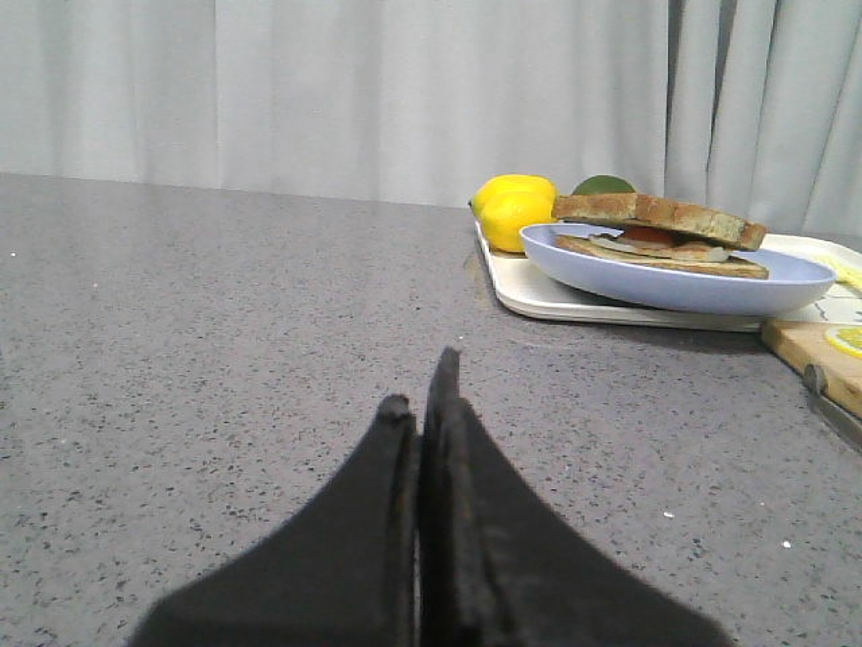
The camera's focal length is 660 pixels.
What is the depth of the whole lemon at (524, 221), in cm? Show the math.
Actual size ≈ 6.5 cm
Edges: (480, 221), (554, 221)
Apparent size = 554 - 480 = 74 px
Distance from the camera = focal length · actual size / apparent size = 660 · 6.5 / 74 = 58.0 cm
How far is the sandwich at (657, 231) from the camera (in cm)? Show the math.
Actual size ≈ 15.6 cm
Edges: (553, 214), (757, 248)
Apparent size = √((757 - 553)² + (248 - 214)²) = 207 px
Distance from the camera = focal length · actual size / apparent size = 660 · 15.6 / 207 = 49.7 cm
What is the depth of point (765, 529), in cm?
26.4
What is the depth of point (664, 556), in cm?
24.4
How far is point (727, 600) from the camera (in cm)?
22.6
